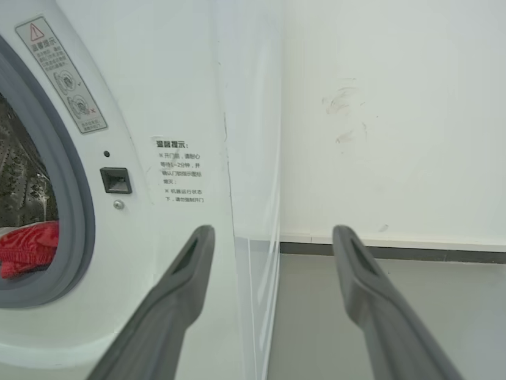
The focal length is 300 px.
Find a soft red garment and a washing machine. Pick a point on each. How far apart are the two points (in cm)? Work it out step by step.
Soft red garment: pixel (22, 246), depth ≈ 36.3 cm
Washing machine: pixel (79, 112), depth ≈ 22.5 cm
Difference across the image ≈ 19.7 cm
Depth difference = 36.3 - 22.5 = 13.8 cm
Distance = sqrt(difference across the image^2 + depth difference^2) = sqrt(19.7^2 + 13.8^2) = 24.1 cm
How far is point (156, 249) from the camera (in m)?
0.257
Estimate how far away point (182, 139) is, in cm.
20.6
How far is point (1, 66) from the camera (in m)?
0.214
